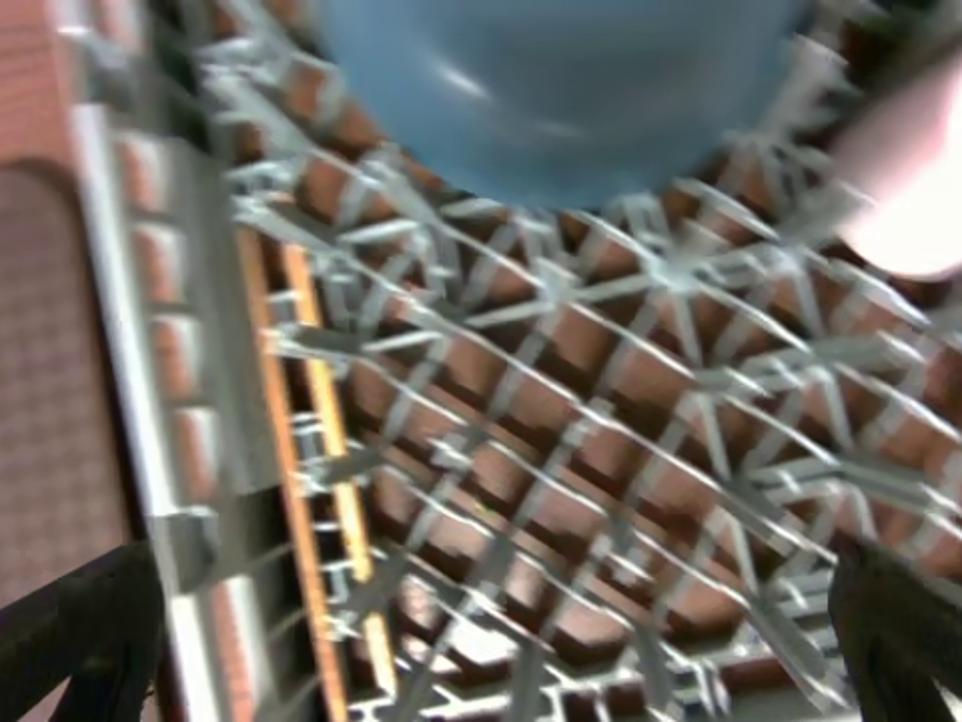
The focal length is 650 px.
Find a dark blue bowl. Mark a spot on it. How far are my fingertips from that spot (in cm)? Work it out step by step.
Where the fingertips would meet: at (499, 596), depth ≈ 9.5 cm
Dark blue bowl: at (562, 101), depth ≈ 22.7 cm
Ahead = object depth - fingertip depth = 22.7 - 9.5 = 13.2 cm
Right of the fingertips ≈ 2.2 cm
Down from the fingertips ≈ -12.4 cm
Straight-line distance = sqrt(ahead^2 + right^2 + down^2) = sqrt(13.2^2 + 2.2^2 + (-12.4)^2) = 18.2 cm
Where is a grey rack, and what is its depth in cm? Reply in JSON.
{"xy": [802, 337], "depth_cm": 29.9}
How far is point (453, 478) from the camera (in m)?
0.30
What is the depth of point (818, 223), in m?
0.25
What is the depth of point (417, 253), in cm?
31.7
